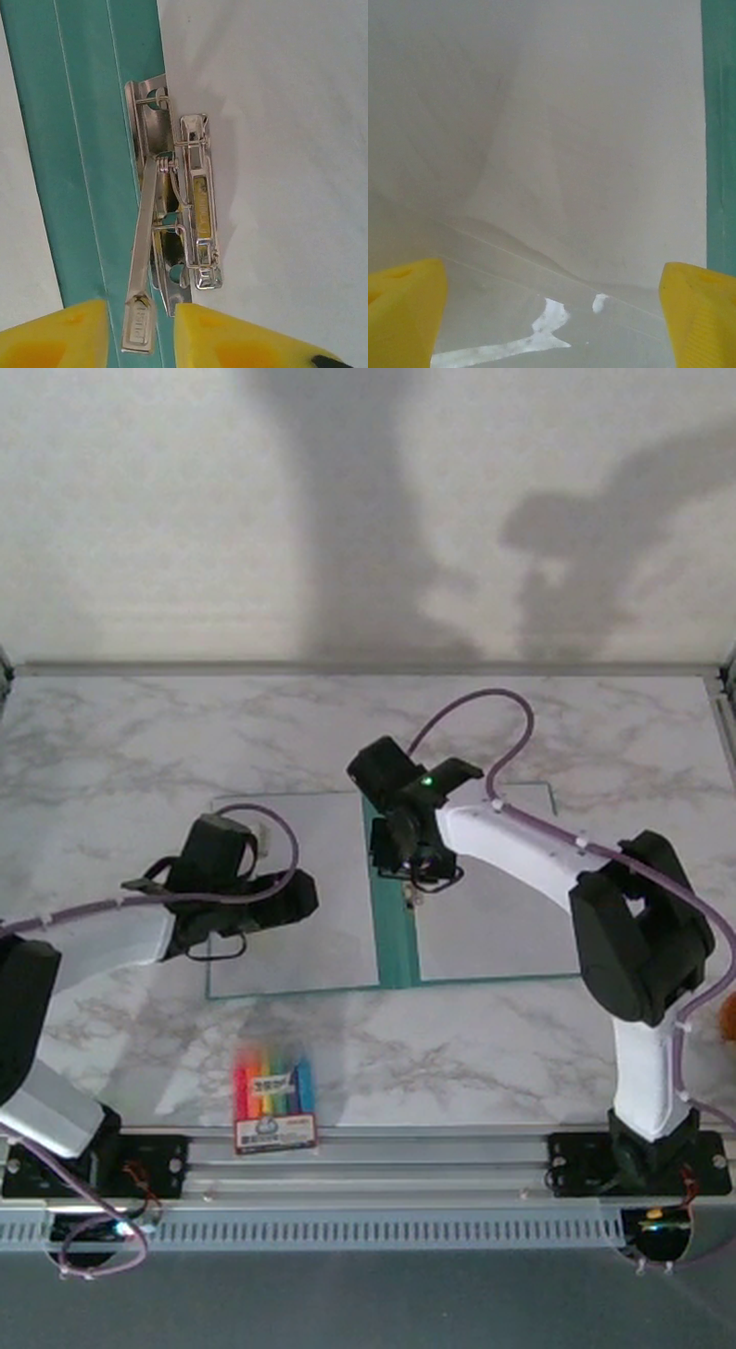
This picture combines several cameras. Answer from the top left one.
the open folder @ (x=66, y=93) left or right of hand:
Left
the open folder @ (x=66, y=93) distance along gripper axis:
0.073 m
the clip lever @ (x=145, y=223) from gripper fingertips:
0.033 m
